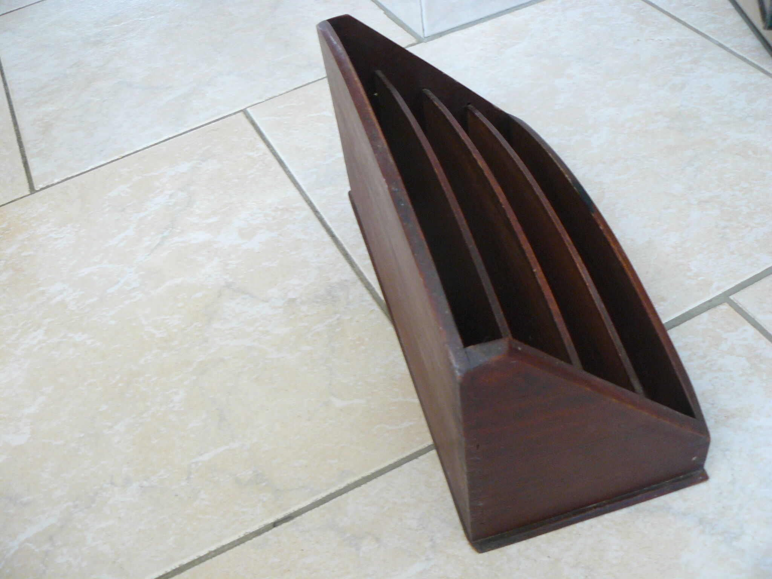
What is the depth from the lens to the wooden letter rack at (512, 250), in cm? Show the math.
Opposite edges: (349, 16), (529, 538)
True size across the view ~ 34.2 cm
Apparent size = sqrt((529 - 349)**2 + (538 - 16)**2) = 552 px
Focal length ~ 800 px
Depth = focal length * true size / apparent size = 800 * 34.2 / 552 = 49.6 cm
